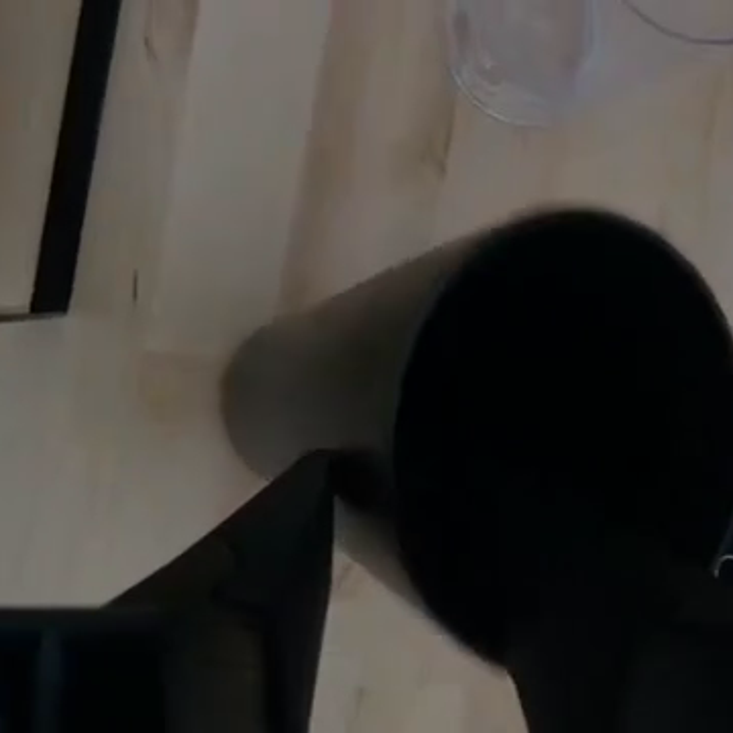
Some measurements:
Along the viewing direction, how far away is the black cylindrical cup located at [510, 339]?
(a) 14.5 cm
(b) 6.8 cm
a
lateral offset of the black cylindrical cup located at [510, 339] from the gripper fingers?
(a) left by 2.5 cm
(b) right by 2.5 cm
b
